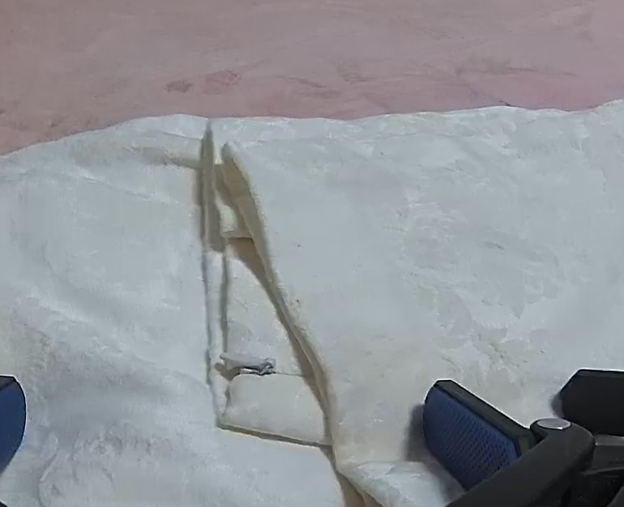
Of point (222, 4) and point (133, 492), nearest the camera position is point (133, 492).
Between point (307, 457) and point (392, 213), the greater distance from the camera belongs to point (392, 213).
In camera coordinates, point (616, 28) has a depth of 21 inches.
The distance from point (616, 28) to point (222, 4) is 16 inches.
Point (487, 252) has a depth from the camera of 8 inches.
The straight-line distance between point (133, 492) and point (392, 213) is 5 inches.
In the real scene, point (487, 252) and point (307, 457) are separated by 4 inches, point to point.
